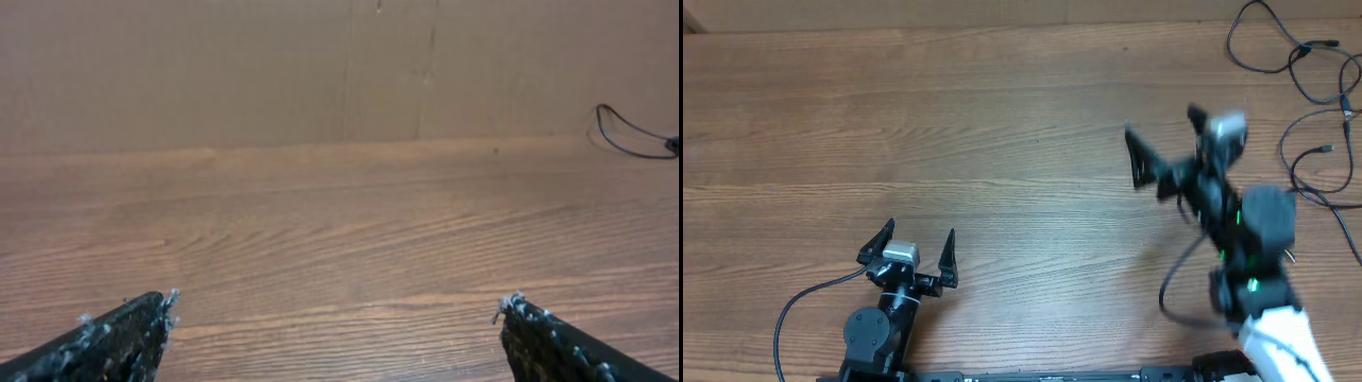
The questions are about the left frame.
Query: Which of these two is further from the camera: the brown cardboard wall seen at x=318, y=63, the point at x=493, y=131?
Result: The point at x=493, y=131
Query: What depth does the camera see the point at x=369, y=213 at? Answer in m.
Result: 0.439 m
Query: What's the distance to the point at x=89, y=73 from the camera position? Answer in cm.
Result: 50.5 cm
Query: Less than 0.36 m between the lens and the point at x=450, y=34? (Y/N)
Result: N
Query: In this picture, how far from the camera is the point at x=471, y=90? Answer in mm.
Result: 636 mm
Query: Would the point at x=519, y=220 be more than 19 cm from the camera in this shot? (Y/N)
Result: Y
